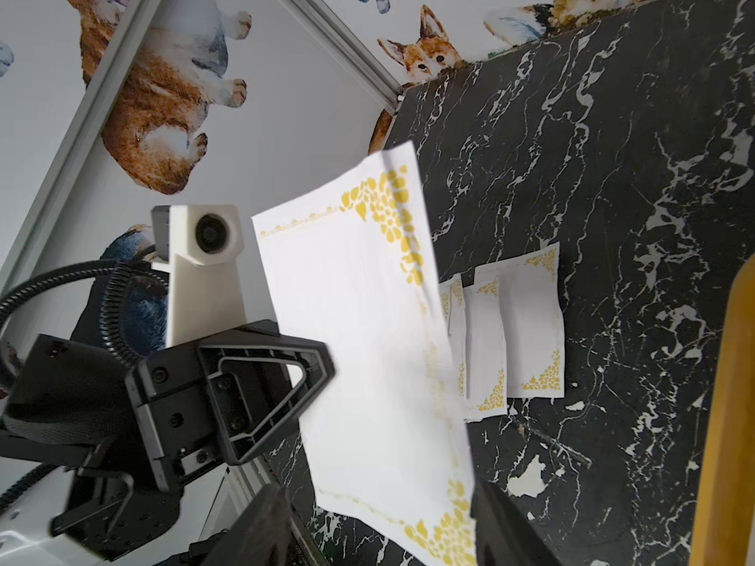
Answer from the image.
Moving straight along its axis, the tool tip reaches the level of the stationery paper at x=344, y=242 after three inches.
The side of the gripper that the stationery paper at x=344, y=242 is on is the left.
